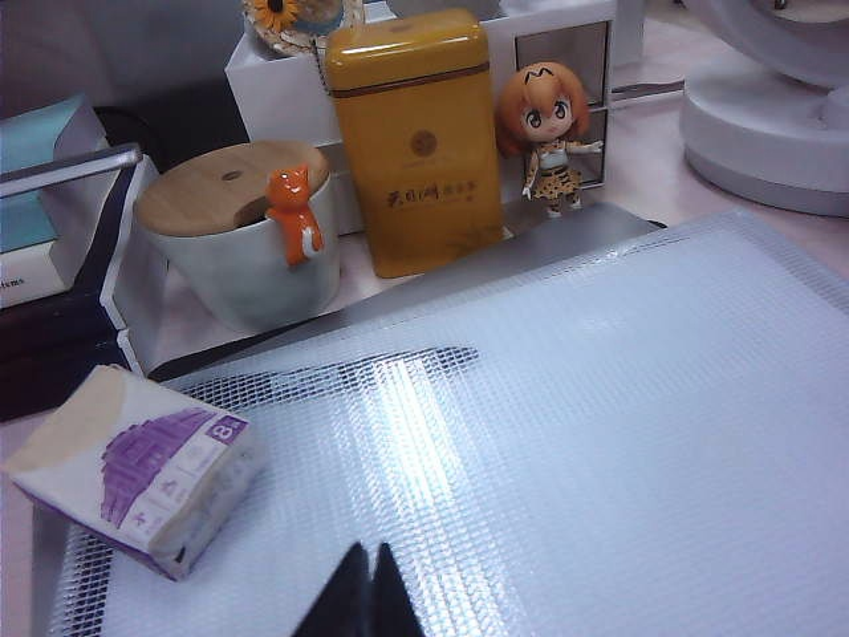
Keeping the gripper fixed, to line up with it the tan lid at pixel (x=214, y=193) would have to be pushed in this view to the right.
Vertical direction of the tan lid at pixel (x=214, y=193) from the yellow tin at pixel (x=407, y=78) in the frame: down
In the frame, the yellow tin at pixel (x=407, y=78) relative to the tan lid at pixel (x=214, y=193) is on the right.
